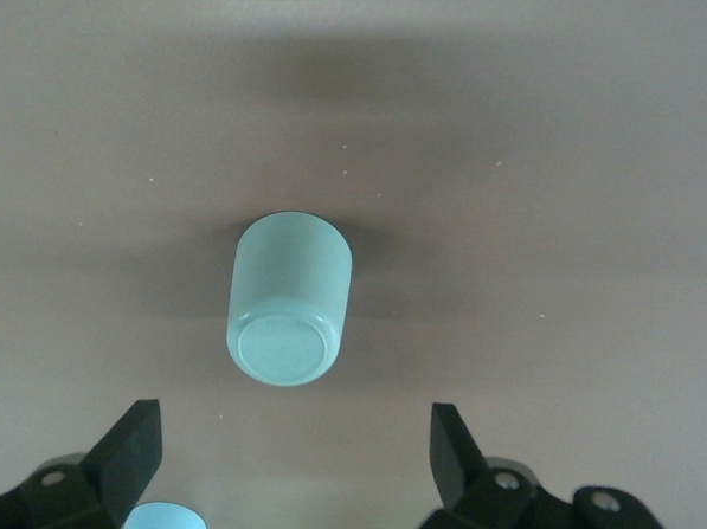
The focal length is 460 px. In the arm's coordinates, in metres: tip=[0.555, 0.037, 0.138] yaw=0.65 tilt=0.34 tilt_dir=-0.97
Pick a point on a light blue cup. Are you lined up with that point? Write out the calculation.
Light blue cup: pixel (293, 268)
Going straight down, the gripper lands at: (308, 318)
Error right in the picture ≈ -0.009 m
Error up in the picture ≈ 0.011 m
Picture right, in the arm's axes = (cos(yaw), sin(yaw)) = (cos(0.65), sin(0.65)) = (0.796, 0.605)
Picture up, in the arm's axes = (-sin(yaw), cos(yaw)) = (-0.605, 0.796)
Move = error right × picture right + error up × picture up = -0.009 × (0.796, 0.605) + 0.011 × (-0.605, 0.796) = (-0.014, 0.003) m
Target = tip + move = (0.555, 0.037) + (-0.014, 0.003) = (0.541, 0.040) m
Length of the move = √((-0.014)² + 0.003²) = 0.014 m
Lined up (within 0.02 m)? 0.014 < 0.02, so yes
